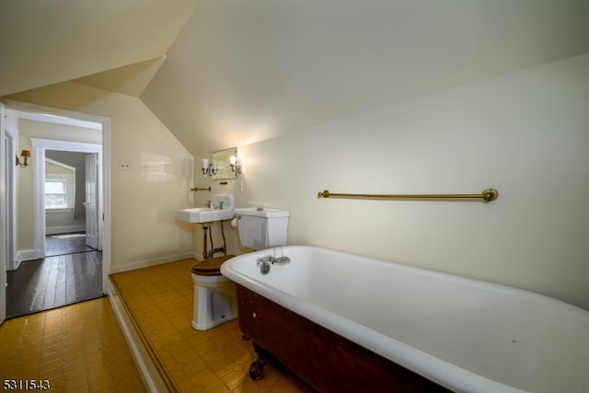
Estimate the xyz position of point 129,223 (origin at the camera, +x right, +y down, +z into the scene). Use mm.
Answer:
(-2061, 333, 2834)

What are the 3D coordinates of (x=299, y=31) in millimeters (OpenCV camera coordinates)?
(30, -970, 1337)

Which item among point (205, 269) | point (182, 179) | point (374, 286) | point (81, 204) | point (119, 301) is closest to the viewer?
point (374, 286)

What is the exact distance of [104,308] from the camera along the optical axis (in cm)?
224

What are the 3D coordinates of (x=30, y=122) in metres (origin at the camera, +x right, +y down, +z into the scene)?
(-4.03, -1.13, 3.47)

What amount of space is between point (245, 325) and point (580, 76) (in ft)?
6.30

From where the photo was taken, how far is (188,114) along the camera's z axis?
2.59 metres

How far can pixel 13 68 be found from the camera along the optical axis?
125 cm

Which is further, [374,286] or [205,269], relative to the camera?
[205,269]

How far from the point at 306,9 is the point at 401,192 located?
1163 mm

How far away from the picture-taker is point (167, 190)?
10.4 feet

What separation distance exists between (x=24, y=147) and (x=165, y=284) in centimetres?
331

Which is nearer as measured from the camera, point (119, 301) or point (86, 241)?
point (119, 301)

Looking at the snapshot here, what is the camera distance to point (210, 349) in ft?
4.93

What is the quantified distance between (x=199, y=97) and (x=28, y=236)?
12.5ft

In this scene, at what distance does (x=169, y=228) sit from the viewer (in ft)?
10.5

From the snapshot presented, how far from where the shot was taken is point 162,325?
1.74 m

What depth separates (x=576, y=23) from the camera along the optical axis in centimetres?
85

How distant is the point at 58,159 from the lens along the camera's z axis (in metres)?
6.13

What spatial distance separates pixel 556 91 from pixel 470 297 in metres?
0.97

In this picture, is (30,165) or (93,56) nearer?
(93,56)

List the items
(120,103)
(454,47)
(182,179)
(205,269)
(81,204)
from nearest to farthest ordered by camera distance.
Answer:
(454,47) < (205,269) < (120,103) < (182,179) < (81,204)

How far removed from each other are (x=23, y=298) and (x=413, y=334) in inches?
143
